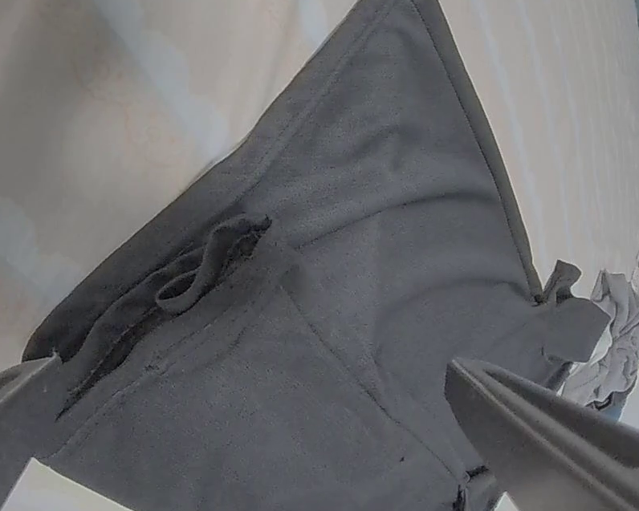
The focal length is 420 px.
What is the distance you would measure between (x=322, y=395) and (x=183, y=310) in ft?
0.340

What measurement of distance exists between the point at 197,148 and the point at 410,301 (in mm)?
167

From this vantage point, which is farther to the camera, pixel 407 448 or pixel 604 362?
pixel 604 362

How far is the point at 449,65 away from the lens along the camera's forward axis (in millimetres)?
235

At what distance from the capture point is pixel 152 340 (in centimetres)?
14.5

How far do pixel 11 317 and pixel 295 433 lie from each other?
5.95 inches

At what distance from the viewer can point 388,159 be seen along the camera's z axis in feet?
0.685

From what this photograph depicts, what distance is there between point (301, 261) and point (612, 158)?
0.764 metres

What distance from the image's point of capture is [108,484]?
0.499 feet

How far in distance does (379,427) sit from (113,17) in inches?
10.55

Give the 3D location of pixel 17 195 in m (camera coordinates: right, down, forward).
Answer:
(-0.092, -0.015, 0.106)

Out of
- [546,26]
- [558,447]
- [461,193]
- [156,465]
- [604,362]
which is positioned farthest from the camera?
[604,362]

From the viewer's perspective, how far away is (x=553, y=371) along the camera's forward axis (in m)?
0.551

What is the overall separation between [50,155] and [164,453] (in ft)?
0.427

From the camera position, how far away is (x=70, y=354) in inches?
5.09

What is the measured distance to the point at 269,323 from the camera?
184 mm

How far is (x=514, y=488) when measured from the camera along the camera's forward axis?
0.080 meters

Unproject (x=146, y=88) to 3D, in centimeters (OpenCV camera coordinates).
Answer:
(-5.9, -5.6, 12.6)

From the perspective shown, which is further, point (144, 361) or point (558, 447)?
point (144, 361)

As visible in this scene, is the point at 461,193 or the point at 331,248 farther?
the point at 461,193

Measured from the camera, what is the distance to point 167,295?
0.148 meters

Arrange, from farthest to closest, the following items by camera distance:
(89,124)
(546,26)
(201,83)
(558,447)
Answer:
(546,26) → (201,83) → (89,124) → (558,447)

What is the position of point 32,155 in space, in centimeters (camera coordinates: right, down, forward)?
(-8.8, -2.8, 10.6)
